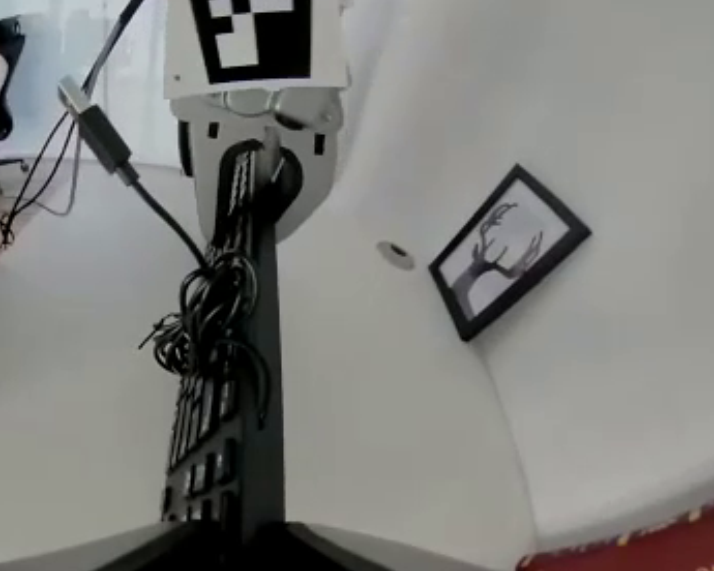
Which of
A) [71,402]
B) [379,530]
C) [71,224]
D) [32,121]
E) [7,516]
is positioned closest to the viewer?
[7,516]

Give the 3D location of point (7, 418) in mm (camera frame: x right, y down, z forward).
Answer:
(-240, 81, 114)

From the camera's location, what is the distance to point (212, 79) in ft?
0.482

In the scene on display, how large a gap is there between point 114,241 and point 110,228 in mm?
28

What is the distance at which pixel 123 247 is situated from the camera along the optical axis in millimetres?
287

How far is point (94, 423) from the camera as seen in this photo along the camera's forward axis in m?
0.150

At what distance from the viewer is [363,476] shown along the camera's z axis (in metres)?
0.223

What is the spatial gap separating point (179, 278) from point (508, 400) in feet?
1.344

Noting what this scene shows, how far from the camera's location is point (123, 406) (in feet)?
0.558

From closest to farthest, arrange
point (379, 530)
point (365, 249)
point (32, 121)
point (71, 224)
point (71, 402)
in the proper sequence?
point (71, 402) → point (379, 530) → point (71, 224) → point (365, 249) → point (32, 121)

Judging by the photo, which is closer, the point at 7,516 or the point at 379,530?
the point at 7,516

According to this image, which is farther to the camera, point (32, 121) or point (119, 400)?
point (32, 121)

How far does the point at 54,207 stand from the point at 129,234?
12.7cm

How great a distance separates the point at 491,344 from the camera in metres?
0.431

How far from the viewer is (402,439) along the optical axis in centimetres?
26.9

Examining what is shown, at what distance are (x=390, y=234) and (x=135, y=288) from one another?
0.427 meters

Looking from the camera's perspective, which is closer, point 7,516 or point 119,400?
point 7,516

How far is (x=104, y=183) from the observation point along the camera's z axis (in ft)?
1.188

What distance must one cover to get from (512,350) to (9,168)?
2766mm

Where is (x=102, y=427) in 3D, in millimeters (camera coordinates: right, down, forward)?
(-172, 92, 151)

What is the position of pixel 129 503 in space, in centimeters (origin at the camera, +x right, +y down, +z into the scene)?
(-13.5, 13.3, 12.6)

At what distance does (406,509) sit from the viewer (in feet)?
0.719

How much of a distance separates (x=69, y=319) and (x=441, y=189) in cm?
60.4
